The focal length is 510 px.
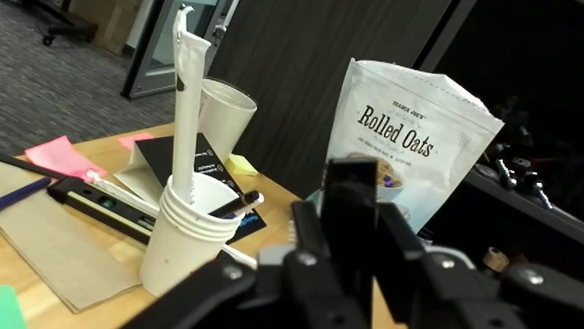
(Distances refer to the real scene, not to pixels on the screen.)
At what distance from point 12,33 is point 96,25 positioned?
77.3cm

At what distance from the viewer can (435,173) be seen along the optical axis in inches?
27.42

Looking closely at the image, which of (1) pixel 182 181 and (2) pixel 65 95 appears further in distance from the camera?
(2) pixel 65 95

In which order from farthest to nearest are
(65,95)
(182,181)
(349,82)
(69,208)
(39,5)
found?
(39,5) > (65,95) > (349,82) > (69,208) > (182,181)

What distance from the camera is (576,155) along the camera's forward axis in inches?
44.58

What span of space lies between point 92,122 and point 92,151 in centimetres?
272.7

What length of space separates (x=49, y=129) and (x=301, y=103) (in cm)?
223.7

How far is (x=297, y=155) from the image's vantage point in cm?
116.6

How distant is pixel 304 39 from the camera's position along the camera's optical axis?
3.645 feet

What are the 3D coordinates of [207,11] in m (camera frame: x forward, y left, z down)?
(4.617, 0.774, -1.389)

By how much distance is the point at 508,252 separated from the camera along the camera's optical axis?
1219 mm

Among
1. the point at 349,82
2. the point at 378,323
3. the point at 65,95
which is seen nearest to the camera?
the point at 378,323

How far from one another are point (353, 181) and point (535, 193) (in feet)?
3.535

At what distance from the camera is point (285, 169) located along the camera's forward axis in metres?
1.158

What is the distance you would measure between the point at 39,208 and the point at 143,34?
135.64 inches

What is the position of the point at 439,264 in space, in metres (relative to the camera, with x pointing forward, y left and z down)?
(0.127, -0.036, 0.025)

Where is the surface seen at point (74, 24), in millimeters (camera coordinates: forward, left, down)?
(4396, 1919, -1233)

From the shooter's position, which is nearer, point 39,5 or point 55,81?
point 55,81

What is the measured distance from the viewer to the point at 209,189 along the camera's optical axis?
0.511 m

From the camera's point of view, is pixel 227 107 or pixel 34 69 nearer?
pixel 227 107

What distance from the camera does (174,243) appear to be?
465 mm

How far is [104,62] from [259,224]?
4.008 meters

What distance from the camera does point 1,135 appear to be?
8.558ft
